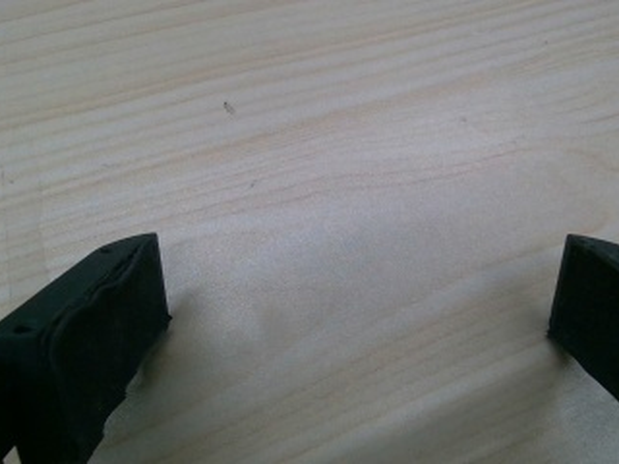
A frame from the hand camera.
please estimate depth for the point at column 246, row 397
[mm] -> Somewhere near 92 mm.
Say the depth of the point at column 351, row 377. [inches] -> I'd estimate 3.7 in.
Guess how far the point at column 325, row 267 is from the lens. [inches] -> Depth: 4.1 in.
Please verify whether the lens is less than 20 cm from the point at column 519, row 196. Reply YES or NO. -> YES
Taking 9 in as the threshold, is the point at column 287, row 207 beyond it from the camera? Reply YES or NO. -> NO
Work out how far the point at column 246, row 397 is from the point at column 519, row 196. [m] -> Somewhere around 0.087 m.
